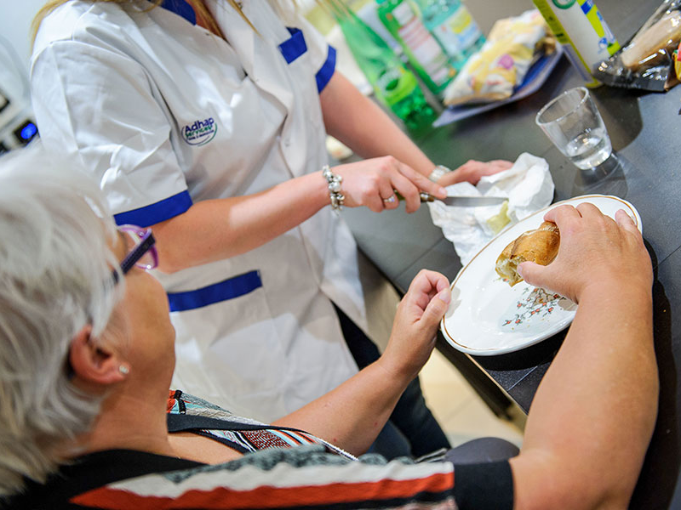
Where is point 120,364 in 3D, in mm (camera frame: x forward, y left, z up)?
(625, 236, -117)

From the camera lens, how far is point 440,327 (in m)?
0.96

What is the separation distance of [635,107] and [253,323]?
885 mm

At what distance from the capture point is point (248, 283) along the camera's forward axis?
4.03ft

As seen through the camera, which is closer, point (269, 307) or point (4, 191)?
point (4, 191)

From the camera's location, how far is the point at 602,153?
105 cm

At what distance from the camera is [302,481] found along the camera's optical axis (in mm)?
572

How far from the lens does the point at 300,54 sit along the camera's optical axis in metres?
1.31

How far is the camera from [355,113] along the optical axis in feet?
4.75

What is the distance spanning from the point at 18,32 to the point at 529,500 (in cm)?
238

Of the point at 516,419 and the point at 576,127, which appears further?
the point at 516,419

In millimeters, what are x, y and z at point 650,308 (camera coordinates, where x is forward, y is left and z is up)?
(673, -363, -62)

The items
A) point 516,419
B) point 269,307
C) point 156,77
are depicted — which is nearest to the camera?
point 156,77

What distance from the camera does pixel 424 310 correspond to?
0.97 meters

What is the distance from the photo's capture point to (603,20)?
1.25 meters

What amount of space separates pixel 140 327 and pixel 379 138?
91cm

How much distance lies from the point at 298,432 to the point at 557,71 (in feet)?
3.78

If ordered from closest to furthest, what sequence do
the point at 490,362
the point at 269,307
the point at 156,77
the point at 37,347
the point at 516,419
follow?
1. the point at 37,347
2. the point at 490,362
3. the point at 156,77
4. the point at 269,307
5. the point at 516,419

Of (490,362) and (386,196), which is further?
(386,196)

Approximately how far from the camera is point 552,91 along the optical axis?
142 centimetres

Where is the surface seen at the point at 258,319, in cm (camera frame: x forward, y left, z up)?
(125, 18, -14)

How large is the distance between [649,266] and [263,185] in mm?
756

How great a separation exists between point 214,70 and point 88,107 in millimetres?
273
